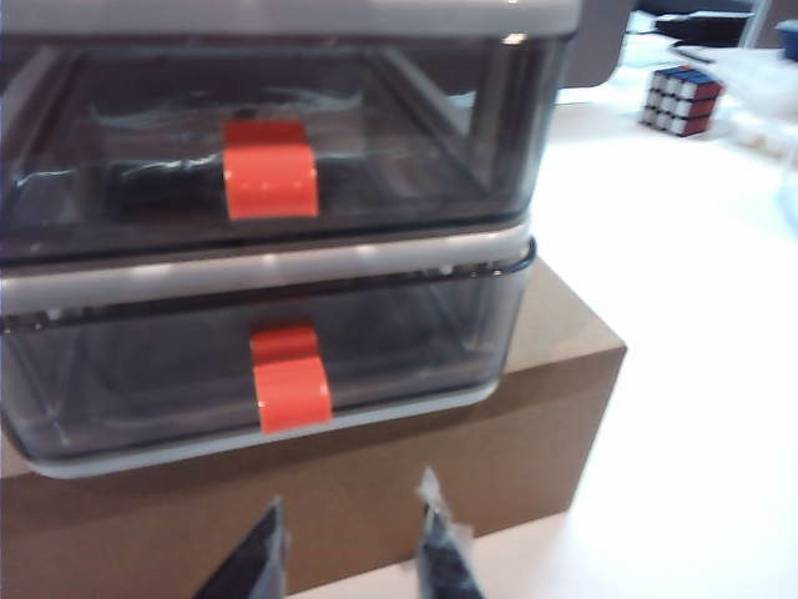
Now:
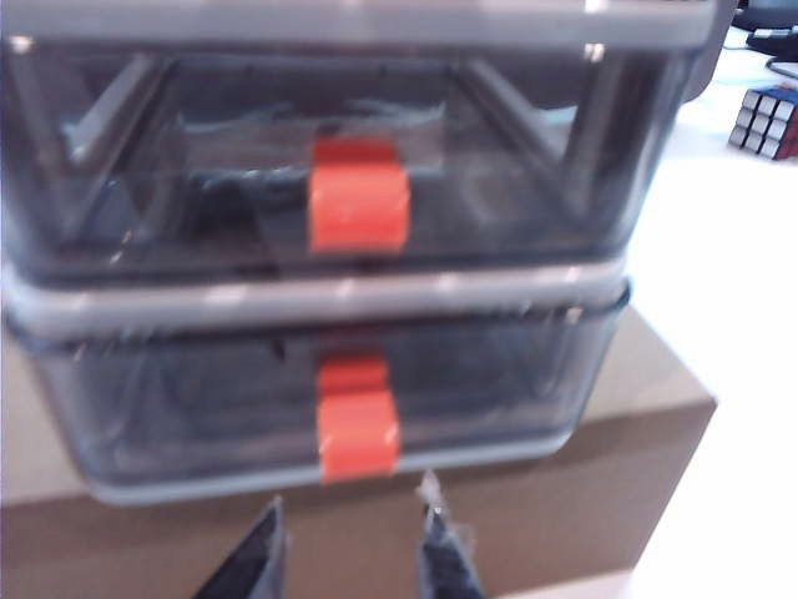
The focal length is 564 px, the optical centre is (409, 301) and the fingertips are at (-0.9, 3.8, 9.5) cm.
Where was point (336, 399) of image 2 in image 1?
[270, 364]
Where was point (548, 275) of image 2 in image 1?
[460, 240]
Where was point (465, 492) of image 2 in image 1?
[404, 445]
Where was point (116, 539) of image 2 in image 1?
[68, 514]
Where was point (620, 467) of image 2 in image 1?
[545, 411]
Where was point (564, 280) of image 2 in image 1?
[475, 244]
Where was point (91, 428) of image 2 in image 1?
[29, 407]
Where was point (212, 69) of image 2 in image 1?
[123, 59]
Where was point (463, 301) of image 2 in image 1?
[384, 267]
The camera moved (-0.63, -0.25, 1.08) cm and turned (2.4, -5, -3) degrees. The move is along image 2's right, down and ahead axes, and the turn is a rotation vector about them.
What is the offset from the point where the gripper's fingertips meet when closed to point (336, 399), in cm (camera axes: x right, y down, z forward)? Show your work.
Same point in image 1: (270, 364)
Lens distortion: small
With the camera's turn undone = (270, 364) rotated by (-2.4, 5, 3) degrees = (317, 381)
Disparity in x = 317 - 336 = -19 px
Pixels from centre = 317 - 409 = -92 px
Depth = (focal length * move right - pixels from centre * move ahead) / disparity = (564 * (-0.63) - (-92) * 1.08) / (-19) = (-355.32 - (-99.36)) / (-19) = -255.96 / (-19) = 13.5 cm
Right of the camera = (x - centre x) * depth / focal length = (336 - 409) * 13.5 / 564 = -1.7 cm
Down from the camera = (y - centre y) * depth / focal length = (399 - 301) * 13.5 / 564 = 2.3 cm
Offset = (right, down, depth) - fingertips = (-1.7, 2.3, 13.5) - (-0.9, 3.8, 9.5) = (-0.8, -1.5, 4.0) cm
Would closing now pinch that exact spot? no
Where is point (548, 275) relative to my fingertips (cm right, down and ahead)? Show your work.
Same point in image 1: (460, 240)
Lens distortion: small
With the camera's turn undone = (460, 240) rotated by (-2.4, 5, 3) degrees = (512, 267)
Disparity in x = 512 - 548 = -36 px
Pixels from centre = 512 - 409 = 103 px
Depth = (focal length * move right - pixels from centre * move ahead) / disparity = (564 * (-0.63) - 103 * 1.08) / (-36) = (-355.32 - 111.24) / (-36) = -466.56 / (-36) = 13.0 cm
Right of the camera = (x - centre x) * depth / focal length = (548 - 409) * 13.0 / 564 = 3.2 cm
Down from the camera = (y - centre y) * depth / focal length = (275 - 301) * 13.0 / 564 = -0.6 cm
Offset = (right, down, depth) - fingertips = (3.2, -0.6, 13.0) - (-0.9, 3.8, 9.5) = (4.1, -4.4, 3.5) cm
Would closing now pinch that exact spot? no
